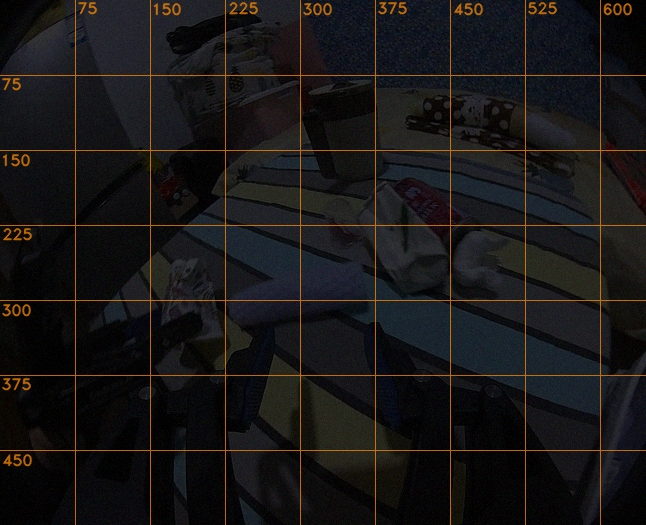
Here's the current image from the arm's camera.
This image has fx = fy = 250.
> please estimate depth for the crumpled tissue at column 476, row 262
159 millimetres
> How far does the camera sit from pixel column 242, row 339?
205 millimetres
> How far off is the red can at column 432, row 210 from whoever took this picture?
181 millimetres
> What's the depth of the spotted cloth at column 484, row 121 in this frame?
445 millimetres
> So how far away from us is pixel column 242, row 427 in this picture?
65 millimetres
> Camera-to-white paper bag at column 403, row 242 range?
187 millimetres
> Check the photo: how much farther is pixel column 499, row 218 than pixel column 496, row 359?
83 millimetres
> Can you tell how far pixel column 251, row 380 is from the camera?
79 millimetres
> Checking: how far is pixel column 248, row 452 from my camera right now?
135 millimetres
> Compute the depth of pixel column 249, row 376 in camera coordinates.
80 millimetres
